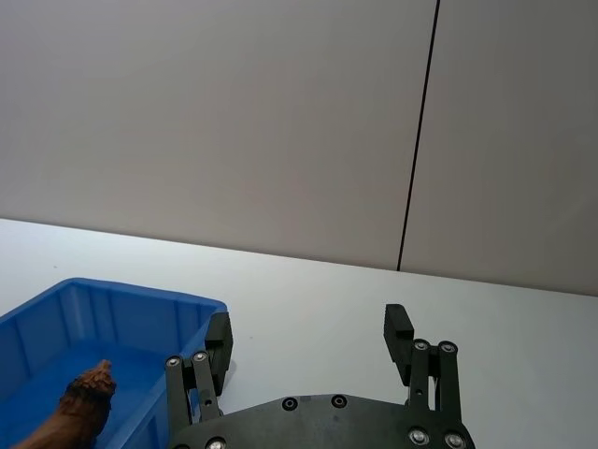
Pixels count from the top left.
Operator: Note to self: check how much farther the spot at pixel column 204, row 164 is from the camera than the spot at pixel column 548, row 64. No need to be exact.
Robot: 6 inches
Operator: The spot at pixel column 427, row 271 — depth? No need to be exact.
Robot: 23 inches
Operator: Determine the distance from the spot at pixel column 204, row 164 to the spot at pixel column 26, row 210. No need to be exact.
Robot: 15 inches
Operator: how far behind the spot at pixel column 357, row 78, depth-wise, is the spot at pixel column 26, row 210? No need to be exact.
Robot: 7 inches
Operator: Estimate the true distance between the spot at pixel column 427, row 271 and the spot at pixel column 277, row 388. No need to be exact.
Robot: 13 inches
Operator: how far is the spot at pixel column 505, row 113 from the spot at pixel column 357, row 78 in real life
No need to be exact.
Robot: 8 inches
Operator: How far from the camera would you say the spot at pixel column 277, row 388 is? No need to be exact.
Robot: 14 inches
